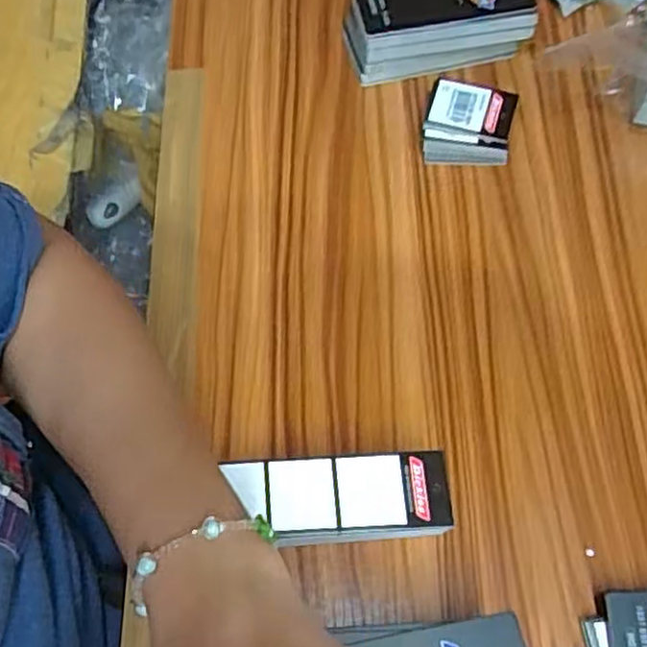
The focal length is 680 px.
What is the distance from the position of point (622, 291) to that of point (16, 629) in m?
0.378

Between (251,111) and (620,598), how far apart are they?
363mm

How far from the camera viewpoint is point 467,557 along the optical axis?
0.345m

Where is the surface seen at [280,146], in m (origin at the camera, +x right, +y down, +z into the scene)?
(-0.031, -0.108, 0.458)

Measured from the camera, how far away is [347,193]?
44.9cm

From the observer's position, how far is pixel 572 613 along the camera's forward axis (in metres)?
0.333

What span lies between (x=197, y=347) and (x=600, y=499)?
0.235m

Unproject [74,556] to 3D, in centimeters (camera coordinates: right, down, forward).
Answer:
(-13.5, 12.7, 33.7)

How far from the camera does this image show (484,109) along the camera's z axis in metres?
0.462

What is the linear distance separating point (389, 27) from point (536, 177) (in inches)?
5.19

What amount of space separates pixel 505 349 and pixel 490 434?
0.052m

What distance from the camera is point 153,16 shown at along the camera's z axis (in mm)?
578

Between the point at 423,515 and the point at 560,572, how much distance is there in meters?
0.088

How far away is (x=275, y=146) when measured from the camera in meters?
0.458

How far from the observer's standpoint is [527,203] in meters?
0.460

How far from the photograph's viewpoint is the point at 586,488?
0.367 m

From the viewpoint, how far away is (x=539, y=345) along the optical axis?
404 mm

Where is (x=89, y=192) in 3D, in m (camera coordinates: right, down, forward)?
(-0.186, -0.097, 0.535)
